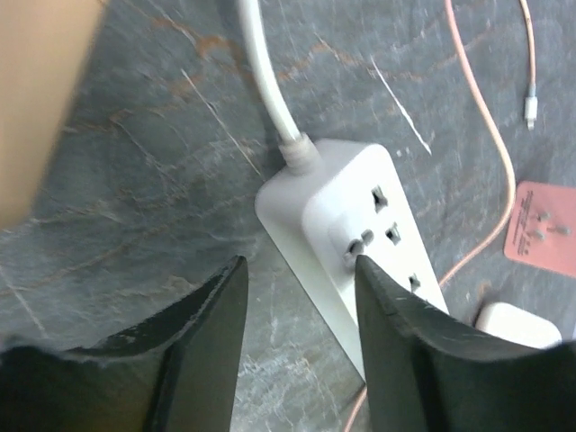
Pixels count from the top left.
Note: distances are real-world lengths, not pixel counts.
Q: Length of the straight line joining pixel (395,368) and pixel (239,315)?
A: roughly 6.0 cm
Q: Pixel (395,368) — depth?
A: Its depth is about 8.2 cm.
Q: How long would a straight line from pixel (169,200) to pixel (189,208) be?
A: I get 0.8 cm.
